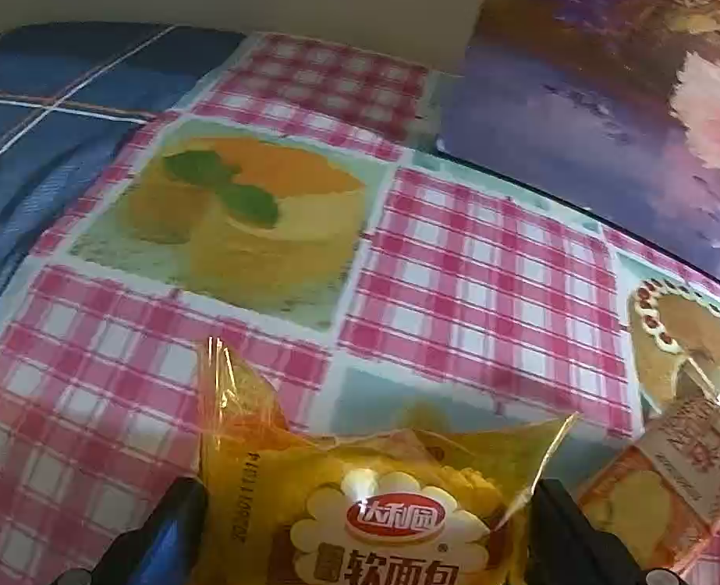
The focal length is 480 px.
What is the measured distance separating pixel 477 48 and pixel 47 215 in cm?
22.4

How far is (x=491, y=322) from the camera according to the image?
189 mm

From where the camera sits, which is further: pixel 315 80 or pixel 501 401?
pixel 315 80

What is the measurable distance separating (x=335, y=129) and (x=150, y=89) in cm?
12.2

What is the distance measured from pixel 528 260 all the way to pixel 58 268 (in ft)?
0.68

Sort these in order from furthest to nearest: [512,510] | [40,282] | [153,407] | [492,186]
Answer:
[492,186]
[40,282]
[153,407]
[512,510]

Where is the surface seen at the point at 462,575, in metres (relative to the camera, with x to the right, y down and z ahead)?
(0.023, 0.061, 0.089)

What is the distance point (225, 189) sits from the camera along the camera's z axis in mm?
210

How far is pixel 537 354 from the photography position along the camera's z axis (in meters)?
0.18

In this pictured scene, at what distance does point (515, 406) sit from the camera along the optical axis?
165mm

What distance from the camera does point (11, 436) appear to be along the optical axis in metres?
0.12

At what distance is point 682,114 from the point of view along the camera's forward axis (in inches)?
8.29

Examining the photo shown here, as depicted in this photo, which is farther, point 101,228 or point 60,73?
point 60,73

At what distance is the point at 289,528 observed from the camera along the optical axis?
3.52 inches

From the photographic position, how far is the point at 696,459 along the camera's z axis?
12.3 cm

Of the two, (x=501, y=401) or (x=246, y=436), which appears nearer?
(x=246, y=436)

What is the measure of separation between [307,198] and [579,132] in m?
0.15

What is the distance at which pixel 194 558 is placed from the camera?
8.9 cm

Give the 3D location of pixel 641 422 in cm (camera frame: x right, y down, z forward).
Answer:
(11.8, 5.1, 17.1)

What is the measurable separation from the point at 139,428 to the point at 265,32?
312mm

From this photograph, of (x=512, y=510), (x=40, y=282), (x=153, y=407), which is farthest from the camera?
(x=40, y=282)

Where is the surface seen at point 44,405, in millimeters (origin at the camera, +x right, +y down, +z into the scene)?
(-106, 34, 133)

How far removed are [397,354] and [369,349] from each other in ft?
0.03
